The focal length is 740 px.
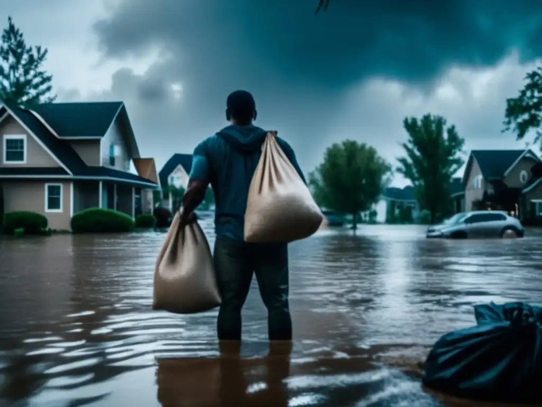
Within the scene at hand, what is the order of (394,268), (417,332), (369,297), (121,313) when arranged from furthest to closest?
(394,268), (369,297), (121,313), (417,332)

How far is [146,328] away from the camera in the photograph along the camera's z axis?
725 cm

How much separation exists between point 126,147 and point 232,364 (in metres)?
41.6

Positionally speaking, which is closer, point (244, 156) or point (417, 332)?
point (244, 156)

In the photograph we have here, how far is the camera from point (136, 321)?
25.3 ft

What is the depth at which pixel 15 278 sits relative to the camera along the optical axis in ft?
41.7

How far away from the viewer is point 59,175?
121ft

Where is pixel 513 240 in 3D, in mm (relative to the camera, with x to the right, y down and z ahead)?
(9952, 1512, 30438)

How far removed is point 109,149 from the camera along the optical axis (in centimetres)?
4144

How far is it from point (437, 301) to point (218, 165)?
4.91 metres

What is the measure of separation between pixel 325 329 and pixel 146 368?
2.36 metres

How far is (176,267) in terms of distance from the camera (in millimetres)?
5430

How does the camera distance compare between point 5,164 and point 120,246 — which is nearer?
point 120,246

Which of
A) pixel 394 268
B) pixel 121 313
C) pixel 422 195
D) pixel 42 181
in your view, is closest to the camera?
pixel 121 313

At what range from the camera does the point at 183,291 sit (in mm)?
5367

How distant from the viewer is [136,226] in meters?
43.5

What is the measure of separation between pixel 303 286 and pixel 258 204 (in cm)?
651

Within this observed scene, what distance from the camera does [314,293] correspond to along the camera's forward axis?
34.7 feet

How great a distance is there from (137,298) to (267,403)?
19.1 ft

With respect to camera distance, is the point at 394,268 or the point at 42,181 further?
the point at 42,181

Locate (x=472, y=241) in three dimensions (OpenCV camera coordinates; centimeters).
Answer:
(823, 154, 3020)

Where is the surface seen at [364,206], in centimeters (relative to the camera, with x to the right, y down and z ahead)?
(661, 24, 5209)

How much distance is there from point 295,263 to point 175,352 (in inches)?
430
